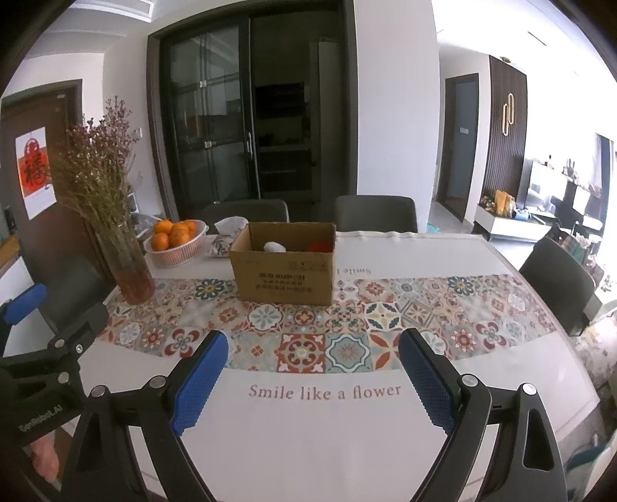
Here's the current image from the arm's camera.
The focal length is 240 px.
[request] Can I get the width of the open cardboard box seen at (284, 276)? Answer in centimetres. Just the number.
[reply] 23.2
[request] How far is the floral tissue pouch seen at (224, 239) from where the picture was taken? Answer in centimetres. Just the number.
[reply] 75.4
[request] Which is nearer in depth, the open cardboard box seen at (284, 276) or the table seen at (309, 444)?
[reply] table
